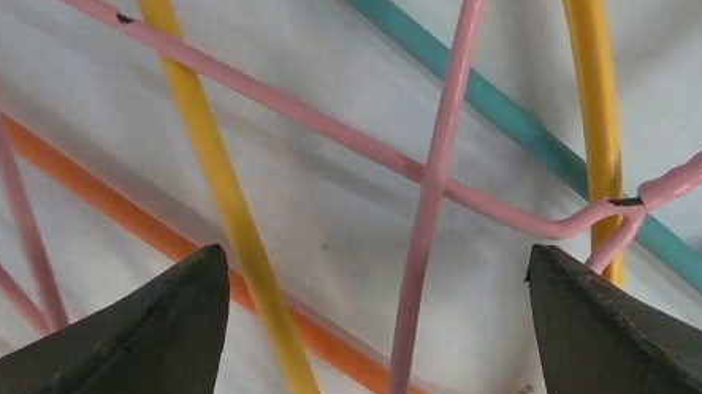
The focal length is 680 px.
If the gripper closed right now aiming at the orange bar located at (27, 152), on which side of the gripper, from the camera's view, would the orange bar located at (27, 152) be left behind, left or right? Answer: Left
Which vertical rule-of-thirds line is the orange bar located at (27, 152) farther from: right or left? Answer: Right
